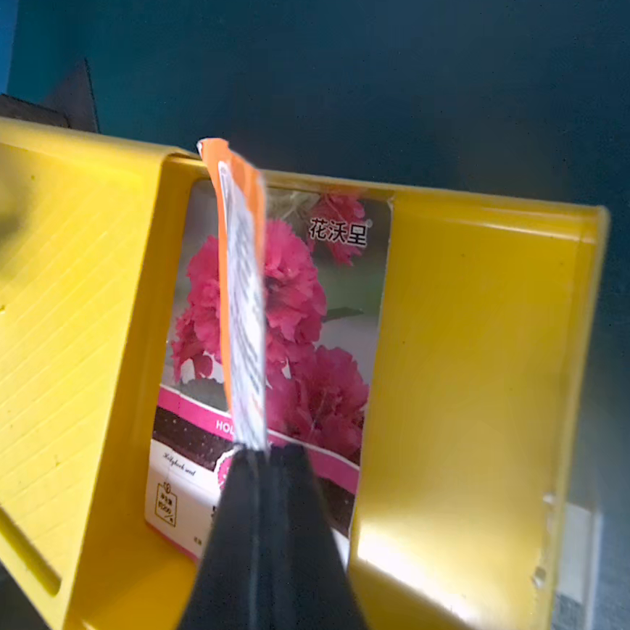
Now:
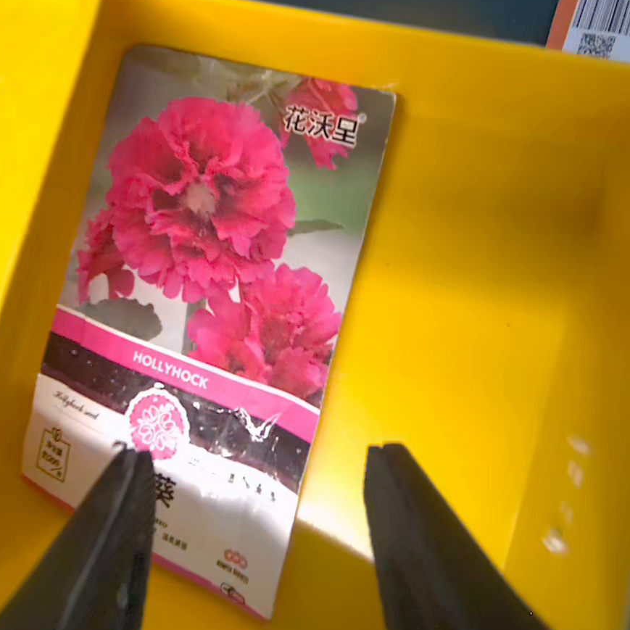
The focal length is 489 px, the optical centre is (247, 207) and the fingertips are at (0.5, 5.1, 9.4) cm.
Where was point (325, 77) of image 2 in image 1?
[337, 193]
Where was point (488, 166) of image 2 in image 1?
[468, 267]
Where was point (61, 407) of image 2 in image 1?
[169, 466]
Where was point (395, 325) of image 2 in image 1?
[411, 394]
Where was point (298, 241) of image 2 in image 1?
[331, 326]
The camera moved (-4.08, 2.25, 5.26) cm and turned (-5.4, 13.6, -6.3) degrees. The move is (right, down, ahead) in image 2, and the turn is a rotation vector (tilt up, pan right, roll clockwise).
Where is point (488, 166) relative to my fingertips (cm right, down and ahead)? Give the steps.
Match in image 1: (468, 267)
Lens distortion: small
Without the rotation = (468, 267) rotated by (5.4, -13.6, 6.3) degrees = (334, 234)
Parallax in x = 334 - 488 = -154 px
Pixels from centre = 334 - 247 = 87 px
Depth = (focal length * move right - pixels from centre * move ahead) / parallax = (489 * (-4.08) - 87 * 5.26) / (-154) = (-1995.12 - 457.62) / (-154) = -2452.74 / (-154) = 15.9 cm
Right of the camera = (x - centre x) * depth / focal length = (488 - 247) * 15.9 / 489 = 7.8 cm
Down from the camera = (y - centre y) * depth / focal length = (166 - 207) * 15.9 / 489 = -1.3 cm
From the fingertips = (right, down, depth) - fingertips = (7.8, -1.3, 15.9) - (0.5, 5.1, 9.4) = (7.3, -6.4, 6.5) cm
Is that point where the fingertips would close? no
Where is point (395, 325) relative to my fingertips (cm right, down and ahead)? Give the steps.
Match in image 1: (411, 394)
Lens distortion: small
Without the rotation = (411, 394) rotated by (5.4, -13.6, 6.3) degrees = (269, 345)
Parallax in x = 269 - 395 = -126 px
Pixels from centre = 269 - 247 = 22 px
Depth = (focal length * move right - pixels from centre * move ahead) / parallax = (489 * (-4.08) - 22 * 5.26) / (-126) = (-1995.12 - 115.72) / (-126) = -2110.84 / (-126) = 16.8 cm
Right of the camera: about 5.1 cm
Down from the camera: about 3.8 cm
From the fingertips = (right, down, depth) - fingertips = (5.1, 3.8, 16.8) - (0.5, 5.1, 9.4) = (4.6, -1.3, 7.4) cm
Is that point where the fingertips would close? no
